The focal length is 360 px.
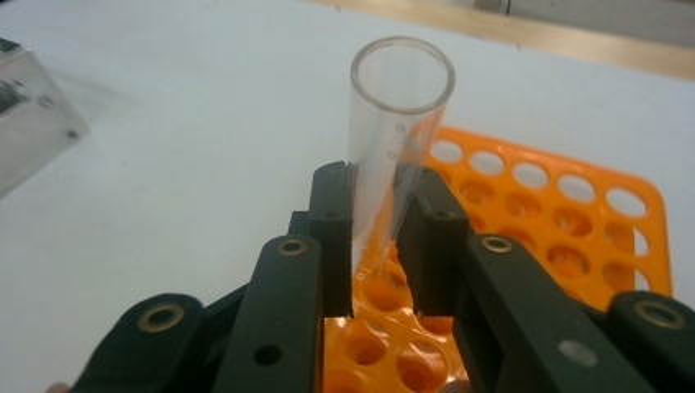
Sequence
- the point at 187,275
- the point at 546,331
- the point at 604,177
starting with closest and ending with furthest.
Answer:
1. the point at 546,331
2. the point at 604,177
3. the point at 187,275

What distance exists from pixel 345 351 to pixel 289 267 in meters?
0.08

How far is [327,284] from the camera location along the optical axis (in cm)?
8.2

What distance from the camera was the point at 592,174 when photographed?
0.18 m

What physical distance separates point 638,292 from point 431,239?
0.04 metres

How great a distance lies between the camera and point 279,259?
0.232ft

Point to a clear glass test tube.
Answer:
(394, 140)

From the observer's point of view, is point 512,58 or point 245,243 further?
point 512,58

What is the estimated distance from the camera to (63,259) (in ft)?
0.72

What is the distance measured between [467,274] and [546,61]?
1.091 ft

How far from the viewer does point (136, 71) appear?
0.34 metres

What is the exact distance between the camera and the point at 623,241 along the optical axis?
0.16m

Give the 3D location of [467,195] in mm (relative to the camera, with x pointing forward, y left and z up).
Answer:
(179, -61, 1)

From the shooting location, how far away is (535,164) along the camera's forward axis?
18.9 centimetres

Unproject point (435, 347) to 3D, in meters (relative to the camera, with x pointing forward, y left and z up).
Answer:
(0.135, -0.034, -0.057)

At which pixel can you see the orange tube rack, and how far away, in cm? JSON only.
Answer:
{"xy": [558, 213], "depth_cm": 17.1}

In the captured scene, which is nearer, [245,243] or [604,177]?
[604,177]

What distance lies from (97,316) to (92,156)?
0.454 ft

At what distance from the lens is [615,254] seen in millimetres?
153
